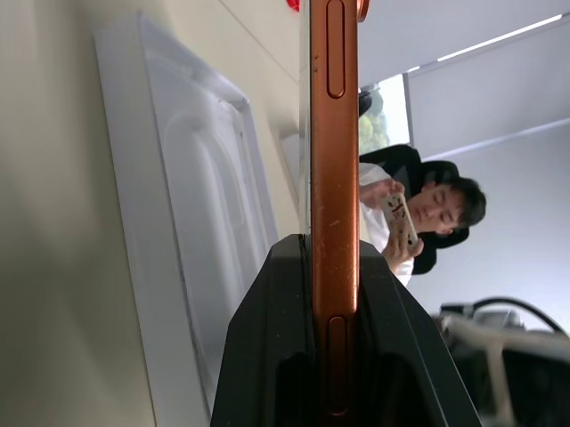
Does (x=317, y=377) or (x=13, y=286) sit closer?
(x=317, y=377)

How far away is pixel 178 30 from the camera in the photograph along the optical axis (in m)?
0.199

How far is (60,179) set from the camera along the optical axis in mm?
105

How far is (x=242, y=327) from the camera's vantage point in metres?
0.063

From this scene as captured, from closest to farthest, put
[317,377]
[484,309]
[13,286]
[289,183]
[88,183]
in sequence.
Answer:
[317,377], [13,286], [88,183], [484,309], [289,183]

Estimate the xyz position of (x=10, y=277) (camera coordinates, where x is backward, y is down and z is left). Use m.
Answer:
(-0.085, 0.015, 0.068)

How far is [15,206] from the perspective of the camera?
9.1 centimetres

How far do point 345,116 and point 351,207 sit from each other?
18 mm

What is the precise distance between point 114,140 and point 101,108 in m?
0.012

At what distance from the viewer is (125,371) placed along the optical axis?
0.107 metres

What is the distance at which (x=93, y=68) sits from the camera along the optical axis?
0.130 meters

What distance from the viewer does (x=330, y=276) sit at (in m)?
0.062

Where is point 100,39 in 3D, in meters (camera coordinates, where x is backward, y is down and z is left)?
(-0.135, -0.069, 0.072)

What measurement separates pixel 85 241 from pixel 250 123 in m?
0.171

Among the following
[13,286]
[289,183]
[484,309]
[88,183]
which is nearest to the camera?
[13,286]

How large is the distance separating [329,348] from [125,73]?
12.9cm

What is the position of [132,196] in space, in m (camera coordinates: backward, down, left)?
(-0.127, -0.007, 0.056)

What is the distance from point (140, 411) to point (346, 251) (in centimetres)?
9.0

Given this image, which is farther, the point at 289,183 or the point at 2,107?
the point at 289,183

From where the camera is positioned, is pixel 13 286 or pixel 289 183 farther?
pixel 289 183

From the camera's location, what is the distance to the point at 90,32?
0.436ft

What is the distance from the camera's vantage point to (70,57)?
122 mm

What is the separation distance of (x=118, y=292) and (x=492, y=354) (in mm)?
176
